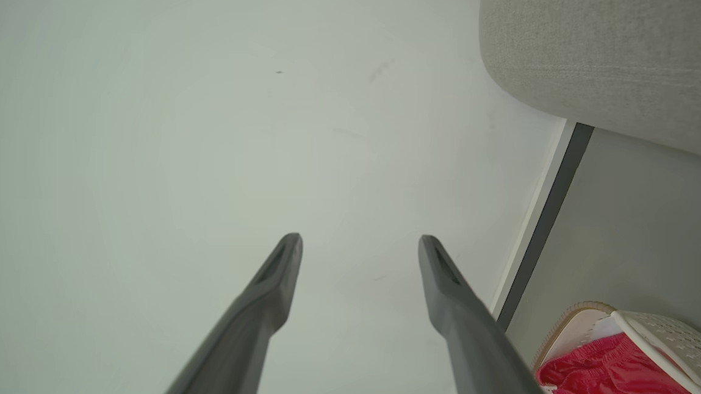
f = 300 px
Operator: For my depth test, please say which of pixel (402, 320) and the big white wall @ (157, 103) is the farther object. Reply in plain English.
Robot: Measured from the camera, the farther of pixel (402, 320) and the big white wall @ (157, 103) is pixel (402, 320).
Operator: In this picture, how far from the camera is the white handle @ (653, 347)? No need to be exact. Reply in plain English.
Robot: The estimated depth of the white handle @ (653, 347) from the camera is 28 centimetres.
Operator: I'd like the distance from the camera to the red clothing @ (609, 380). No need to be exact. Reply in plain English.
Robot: From the viewpoint of this photo, the red clothing @ (609, 380) is 37 centimetres away.
